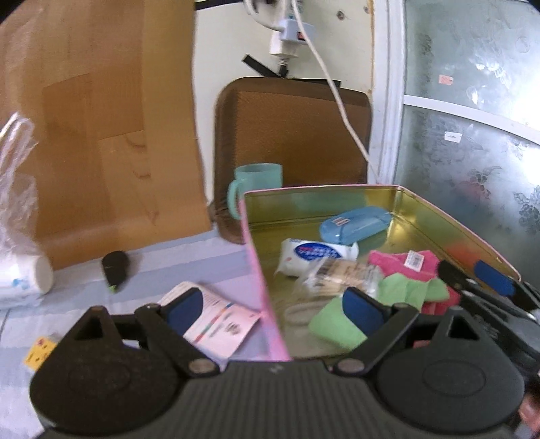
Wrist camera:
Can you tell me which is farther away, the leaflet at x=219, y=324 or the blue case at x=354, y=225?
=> the blue case
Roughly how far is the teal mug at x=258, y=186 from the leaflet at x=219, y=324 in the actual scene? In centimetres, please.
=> approx. 24.0 centimetres
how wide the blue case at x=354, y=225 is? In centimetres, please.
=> approx. 5.2 centimetres
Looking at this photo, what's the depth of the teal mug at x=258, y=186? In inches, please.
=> approx. 15.8 inches
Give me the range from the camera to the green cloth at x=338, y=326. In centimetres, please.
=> approx. 20.5 centimetres
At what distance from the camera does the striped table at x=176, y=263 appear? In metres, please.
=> approx. 0.342 metres
